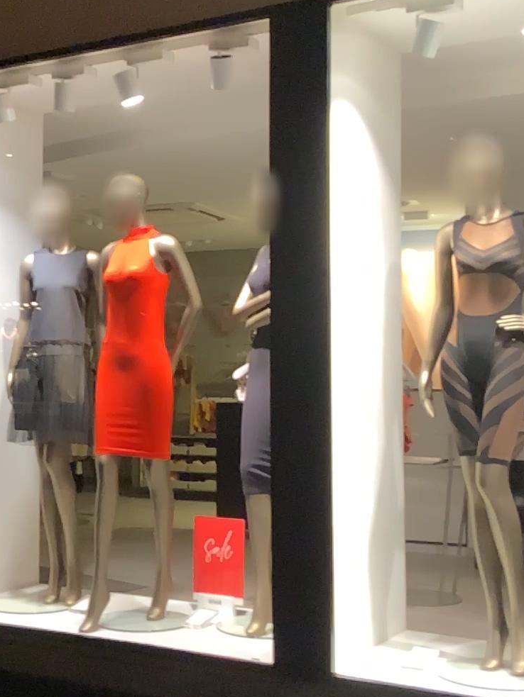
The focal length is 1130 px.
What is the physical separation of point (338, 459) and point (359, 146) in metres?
1.18

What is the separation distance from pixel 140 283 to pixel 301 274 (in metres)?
0.78

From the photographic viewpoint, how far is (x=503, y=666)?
4.02m

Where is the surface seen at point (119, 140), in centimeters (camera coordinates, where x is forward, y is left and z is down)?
(489, 62, -91)

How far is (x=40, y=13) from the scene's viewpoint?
182 inches

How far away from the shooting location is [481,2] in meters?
3.98

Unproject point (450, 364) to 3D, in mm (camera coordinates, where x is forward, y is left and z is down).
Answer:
(4130, -671, 55)

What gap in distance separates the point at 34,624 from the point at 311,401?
4.89 ft

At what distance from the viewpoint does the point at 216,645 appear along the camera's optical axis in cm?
424

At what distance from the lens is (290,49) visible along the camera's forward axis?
4.23 m

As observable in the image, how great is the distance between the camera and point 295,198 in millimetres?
4274

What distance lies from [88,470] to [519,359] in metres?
1.81

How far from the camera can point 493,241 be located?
13.4ft

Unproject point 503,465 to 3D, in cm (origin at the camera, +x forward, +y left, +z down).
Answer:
(408, -84, 41)

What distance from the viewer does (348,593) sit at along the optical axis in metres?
4.16

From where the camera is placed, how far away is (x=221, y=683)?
4171 mm
